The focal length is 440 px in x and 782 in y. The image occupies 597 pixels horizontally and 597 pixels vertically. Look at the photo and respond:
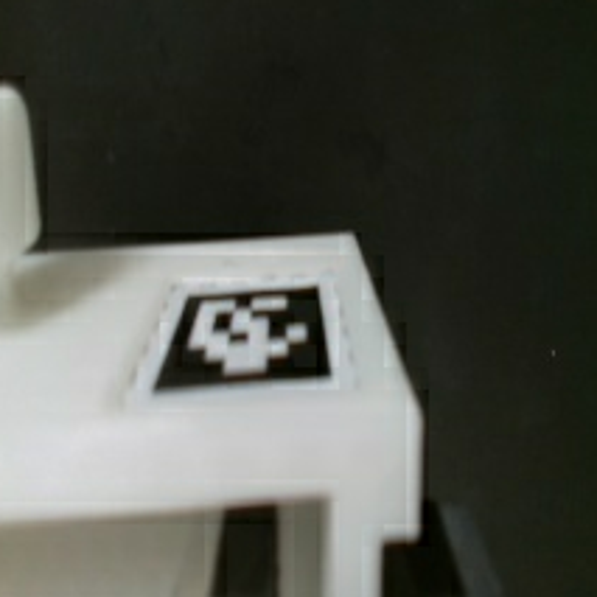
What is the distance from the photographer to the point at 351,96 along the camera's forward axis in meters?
0.126

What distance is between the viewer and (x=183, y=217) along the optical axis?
0.131 metres

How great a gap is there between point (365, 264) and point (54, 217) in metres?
0.092

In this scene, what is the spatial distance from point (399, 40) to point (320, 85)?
2.3 centimetres

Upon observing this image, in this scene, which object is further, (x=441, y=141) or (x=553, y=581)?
(x=553, y=581)

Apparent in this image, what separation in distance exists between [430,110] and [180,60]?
0.071 metres

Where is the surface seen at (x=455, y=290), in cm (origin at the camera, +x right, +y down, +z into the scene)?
(4.9, -0.1, 13.8)

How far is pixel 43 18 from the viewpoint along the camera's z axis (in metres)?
0.120

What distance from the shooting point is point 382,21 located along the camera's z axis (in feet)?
0.402

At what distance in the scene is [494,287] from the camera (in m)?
0.138

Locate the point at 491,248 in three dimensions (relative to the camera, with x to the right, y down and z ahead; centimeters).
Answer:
(5.9, -0.9, 13.6)

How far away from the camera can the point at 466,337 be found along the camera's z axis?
0.141 metres

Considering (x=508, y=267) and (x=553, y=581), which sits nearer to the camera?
(x=508, y=267)

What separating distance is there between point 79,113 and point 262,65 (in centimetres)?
5.2

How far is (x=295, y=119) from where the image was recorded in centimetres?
12.7

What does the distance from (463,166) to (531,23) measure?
28 millimetres

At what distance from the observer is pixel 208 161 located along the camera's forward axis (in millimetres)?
128

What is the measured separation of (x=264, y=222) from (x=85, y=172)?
0.052m

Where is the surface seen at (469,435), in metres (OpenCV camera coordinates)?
(0.057, 0.026, 0.148)

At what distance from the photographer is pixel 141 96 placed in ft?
0.408

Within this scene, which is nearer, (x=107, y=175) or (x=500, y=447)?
(x=107, y=175)
